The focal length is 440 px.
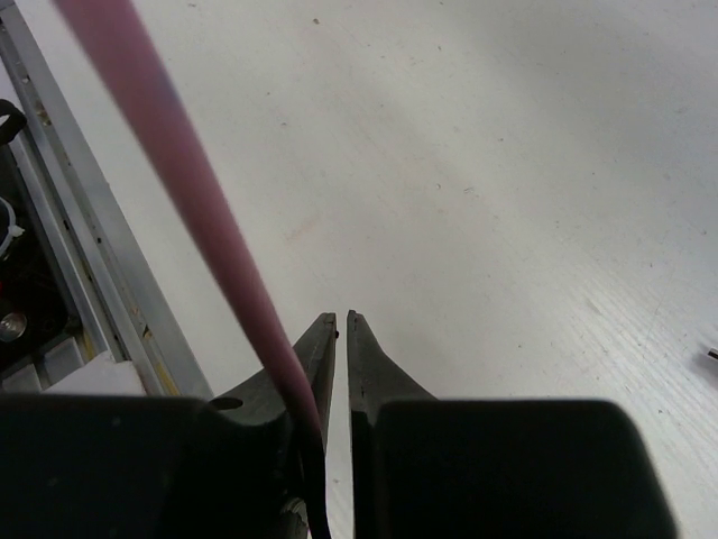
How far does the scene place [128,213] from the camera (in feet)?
1.030

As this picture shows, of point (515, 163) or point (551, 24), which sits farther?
point (551, 24)

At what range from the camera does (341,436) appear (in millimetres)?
240

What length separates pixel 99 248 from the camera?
12.59 inches

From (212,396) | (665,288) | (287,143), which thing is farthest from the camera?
(287,143)

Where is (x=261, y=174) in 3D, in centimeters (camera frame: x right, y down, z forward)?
(-6.9, -7.2, 31.1)

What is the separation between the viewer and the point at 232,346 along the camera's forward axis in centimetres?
26.8

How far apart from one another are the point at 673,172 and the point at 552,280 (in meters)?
0.108

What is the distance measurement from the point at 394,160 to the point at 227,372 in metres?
0.176

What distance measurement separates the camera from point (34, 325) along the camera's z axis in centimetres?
28.5

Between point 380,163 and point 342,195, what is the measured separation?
0.116ft

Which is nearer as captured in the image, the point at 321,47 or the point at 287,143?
the point at 287,143

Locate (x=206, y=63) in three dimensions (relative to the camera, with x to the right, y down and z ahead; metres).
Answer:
(-0.125, -0.174, 0.358)

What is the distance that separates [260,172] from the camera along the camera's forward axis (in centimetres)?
31.2

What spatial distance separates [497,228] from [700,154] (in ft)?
0.450

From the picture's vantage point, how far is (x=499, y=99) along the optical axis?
1.011 feet

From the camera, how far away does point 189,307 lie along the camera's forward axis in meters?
0.282

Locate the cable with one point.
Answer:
(168,157)
